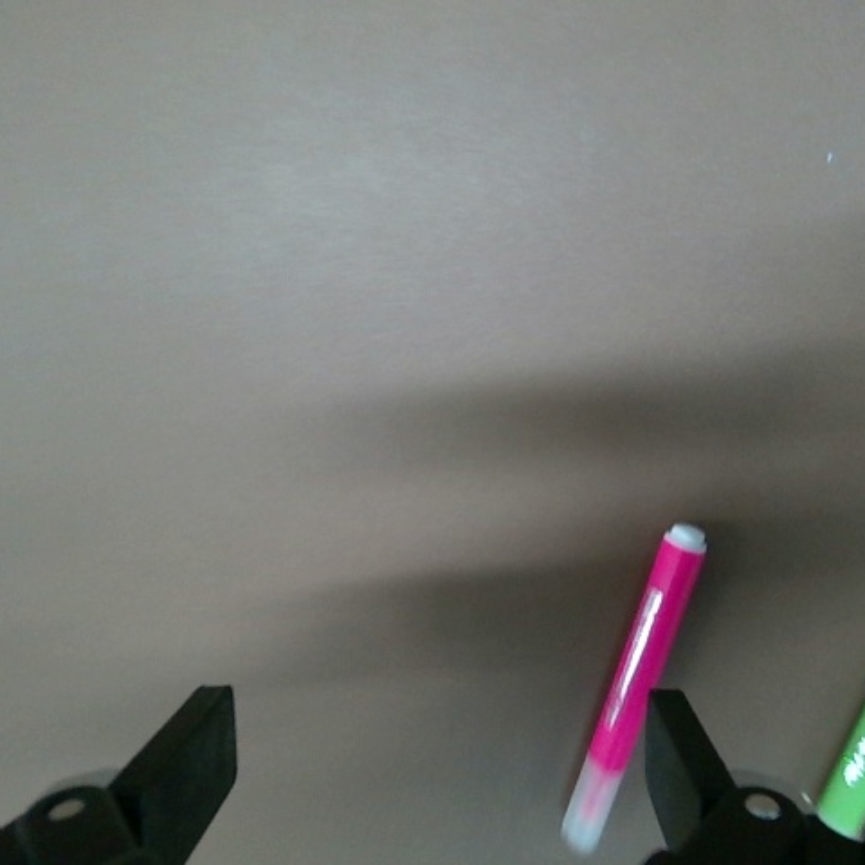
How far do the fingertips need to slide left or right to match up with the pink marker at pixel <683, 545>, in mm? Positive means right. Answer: 77
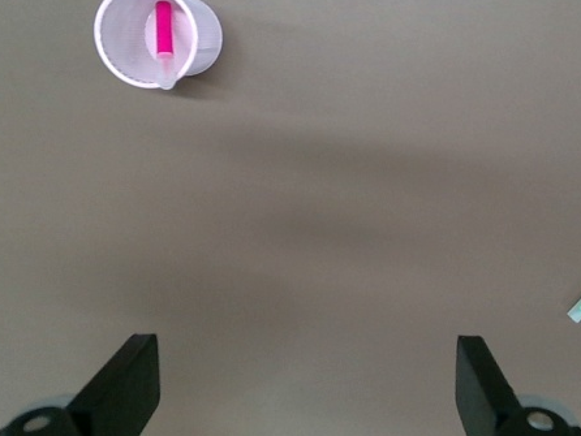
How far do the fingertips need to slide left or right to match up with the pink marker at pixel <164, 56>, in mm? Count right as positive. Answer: -145
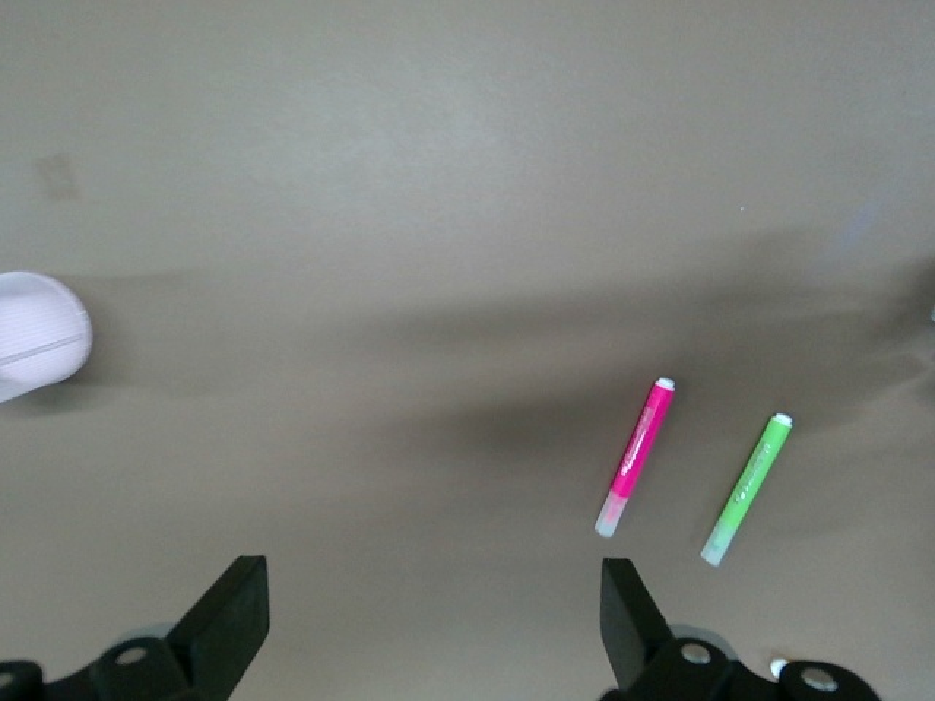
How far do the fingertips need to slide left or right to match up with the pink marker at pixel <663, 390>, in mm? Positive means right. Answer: 151
